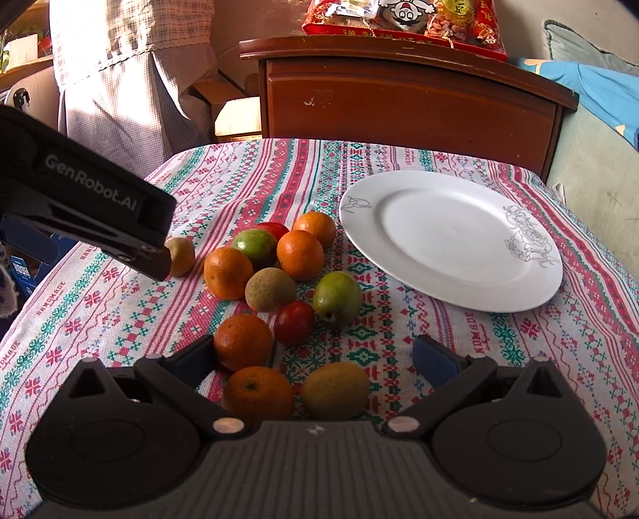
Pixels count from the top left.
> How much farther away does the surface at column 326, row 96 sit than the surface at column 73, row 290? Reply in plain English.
17.1 cm farther.
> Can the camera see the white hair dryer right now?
no
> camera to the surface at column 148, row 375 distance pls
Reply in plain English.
Close to 7.2 cm.
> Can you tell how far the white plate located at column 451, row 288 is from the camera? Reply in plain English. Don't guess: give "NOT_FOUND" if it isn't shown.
Maybe 17.4 cm.
